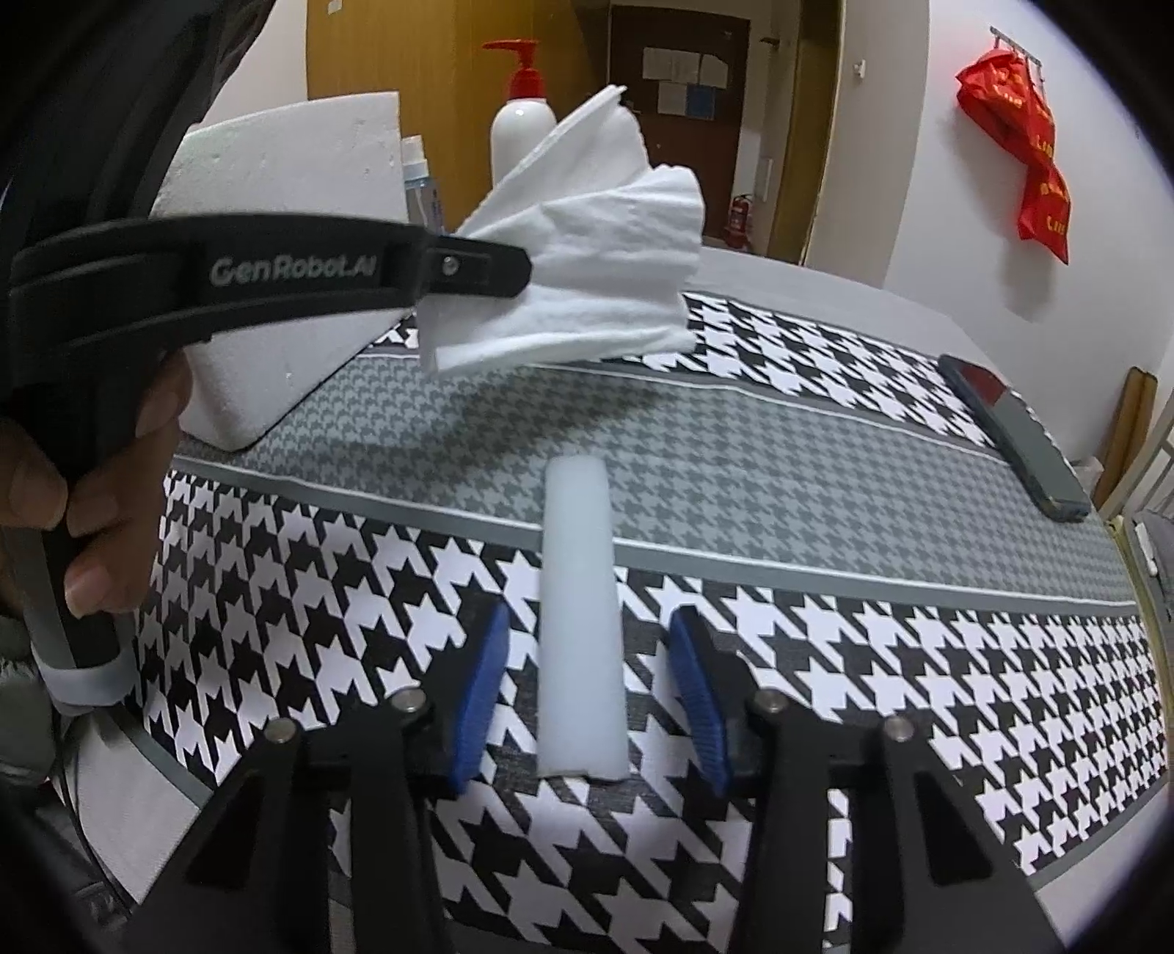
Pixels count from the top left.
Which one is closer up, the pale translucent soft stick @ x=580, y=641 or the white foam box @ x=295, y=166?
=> the pale translucent soft stick
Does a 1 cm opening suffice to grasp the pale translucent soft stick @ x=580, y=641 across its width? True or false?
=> false
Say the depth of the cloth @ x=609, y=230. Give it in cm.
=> 14.1 cm
